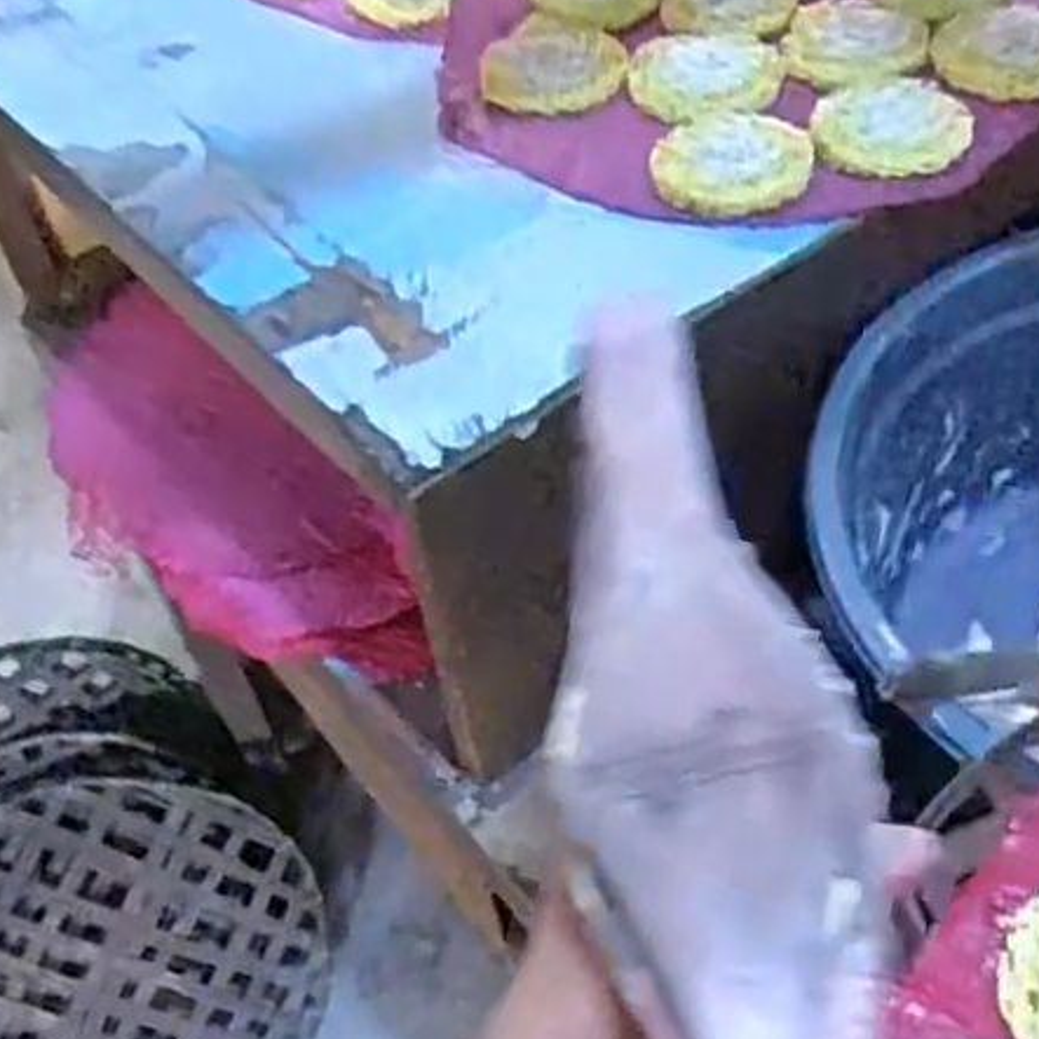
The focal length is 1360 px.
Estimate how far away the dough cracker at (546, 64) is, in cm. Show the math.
Opposite edges: (479, 64), (629, 64)
Actual size ≈ 8.4 cm
Apparent size = 629 - 479 = 150 px
Distance from the camera = focal length · actual size / apparent size = 1360 · 8.4 / 150 = 76.2 cm
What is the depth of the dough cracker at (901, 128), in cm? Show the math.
Opposite edges: (809, 128), (974, 128)
Actual size ≈ 8.5 cm
Apparent size = 974 - 809 = 165 px
Distance from the camera = focal length · actual size / apparent size = 1360 · 8.5 / 165 = 70.1 cm
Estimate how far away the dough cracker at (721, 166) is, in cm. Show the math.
Opposite edges: (648, 166), (814, 166)
Actual size ≈ 8.4 cm
Apparent size = 814 - 648 = 166 px
Distance from the camera = focal length · actual size / apparent size = 1360 · 8.4 / 166 = 68.8 cm
